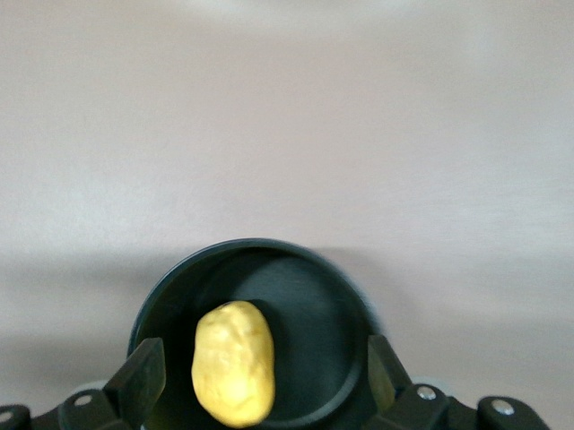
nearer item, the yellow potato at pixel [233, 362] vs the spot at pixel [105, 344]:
the yellow potato at pixel [233, 362]
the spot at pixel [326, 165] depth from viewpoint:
300 mm
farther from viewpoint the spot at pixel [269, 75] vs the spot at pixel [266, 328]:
the spot at pixel [269, 75]
